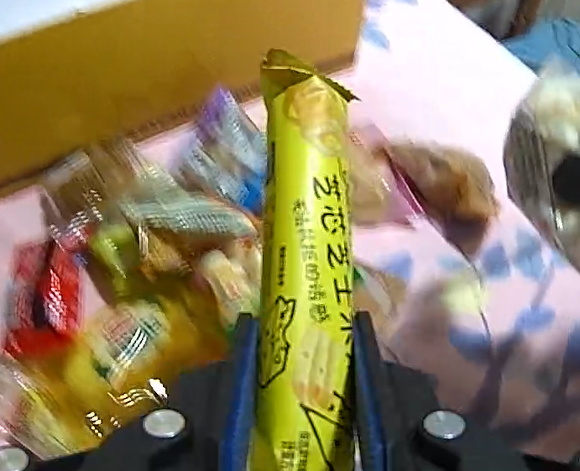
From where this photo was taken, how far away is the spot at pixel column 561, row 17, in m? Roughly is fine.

about 1.06 meters

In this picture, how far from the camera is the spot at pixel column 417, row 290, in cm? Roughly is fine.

about 31 centimeters

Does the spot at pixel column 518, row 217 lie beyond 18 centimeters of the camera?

yes

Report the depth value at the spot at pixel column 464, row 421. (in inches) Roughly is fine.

about 3 inches

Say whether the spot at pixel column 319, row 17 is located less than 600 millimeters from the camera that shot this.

yes

